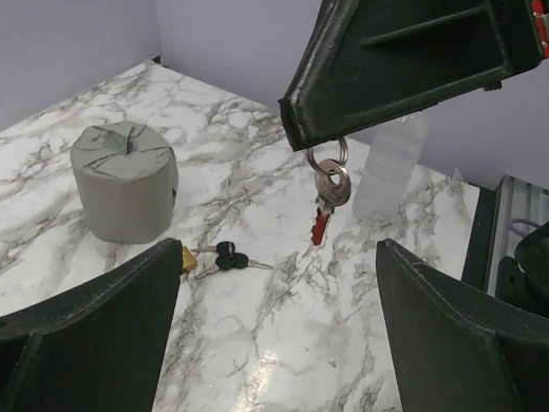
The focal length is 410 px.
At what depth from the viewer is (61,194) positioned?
571 millimetres

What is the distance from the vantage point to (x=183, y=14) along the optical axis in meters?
0.830

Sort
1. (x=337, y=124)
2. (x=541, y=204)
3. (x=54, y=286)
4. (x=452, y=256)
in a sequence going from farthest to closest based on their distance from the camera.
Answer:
(x=541, y=204)
(x=452, y=256)
(x=54, y=286)
(x=337, y=124)

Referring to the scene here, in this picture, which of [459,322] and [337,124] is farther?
[337,124]

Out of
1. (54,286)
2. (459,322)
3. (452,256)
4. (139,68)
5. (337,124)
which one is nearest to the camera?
(459,322)

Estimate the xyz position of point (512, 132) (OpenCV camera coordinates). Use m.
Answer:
(0.394, -0.121, 0.658)

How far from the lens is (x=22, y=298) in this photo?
455 mm

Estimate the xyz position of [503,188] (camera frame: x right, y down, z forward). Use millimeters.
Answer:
(392, -30, 686)

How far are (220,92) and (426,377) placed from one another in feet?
2.572

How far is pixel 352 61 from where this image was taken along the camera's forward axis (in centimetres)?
12.2

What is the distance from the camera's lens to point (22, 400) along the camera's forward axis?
0.220ft

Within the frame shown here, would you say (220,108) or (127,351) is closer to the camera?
(127,351)

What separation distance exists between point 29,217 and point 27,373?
0.542m

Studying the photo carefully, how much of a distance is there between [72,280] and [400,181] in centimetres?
41.8

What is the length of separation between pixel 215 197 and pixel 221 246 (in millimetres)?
100

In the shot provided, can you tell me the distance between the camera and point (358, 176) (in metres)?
0.672

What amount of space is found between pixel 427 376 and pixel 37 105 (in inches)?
30.39

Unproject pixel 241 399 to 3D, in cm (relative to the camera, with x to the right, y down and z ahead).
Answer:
(-3.2, 18.6, 40.2)

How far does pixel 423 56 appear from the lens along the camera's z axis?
0.134 metres

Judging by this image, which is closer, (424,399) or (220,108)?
(424,399)

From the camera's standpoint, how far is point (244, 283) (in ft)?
1.634

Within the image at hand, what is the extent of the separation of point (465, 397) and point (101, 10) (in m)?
0.836

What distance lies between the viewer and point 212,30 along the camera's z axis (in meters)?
0.818
